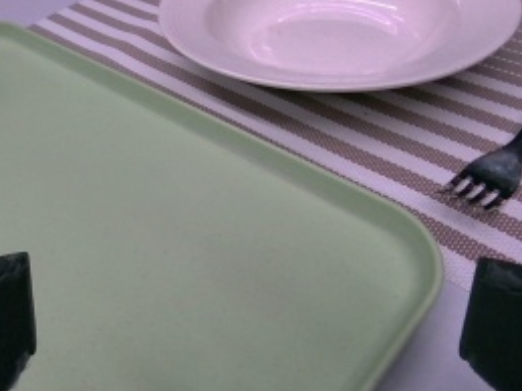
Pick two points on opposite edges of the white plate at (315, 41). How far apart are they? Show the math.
Real size ~ 17.3 cm
Edge pixels: (170, 42), (504, 42)
Size in pixels = 504 - 170 = 334 px
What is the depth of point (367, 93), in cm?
25.9
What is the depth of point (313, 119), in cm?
24.7
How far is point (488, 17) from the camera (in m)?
0.241
